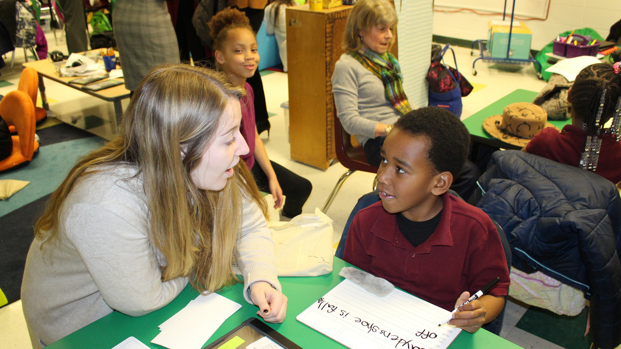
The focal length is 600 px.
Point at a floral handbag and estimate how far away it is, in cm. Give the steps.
Position in the image: (446, 84)
Edges: (439, 52), (458, 115)
Apparent size = √((458 − 439)² + (115 − 52)²) = 66 px
Physical size ≈ 34.5 cm
Distance = focal length × physical size ÷ apparent size = 600 × 34.5 ÷ 66 = 313.6 cm
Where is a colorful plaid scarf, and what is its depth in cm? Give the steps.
Position in the image: (386, 75)
Edges: (363, 46), (410, 110)
Apparent size = √((410 − 363)² + (110 − 46)²) = 79 px
Physical size ≈ 31.1 cm
Distance = focal length × physical size ÷ apparent size = 600 × 31.1 ÷ 79 = 236.2 cm
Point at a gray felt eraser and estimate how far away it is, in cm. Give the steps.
Position in the image: (367, 281)
Edges: (341, 269), (392, 291)
Apparent size = √((392 − 341)² + (291 − 269)²) = 56 px
Physical size ≈ 11.9 cm
Distance = focal length × physical size ÷ apparent size = 600 × 11.9 ÷ 56 = 127.5 cm
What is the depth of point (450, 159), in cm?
135.7
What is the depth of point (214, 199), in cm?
134.4
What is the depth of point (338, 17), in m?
2.701
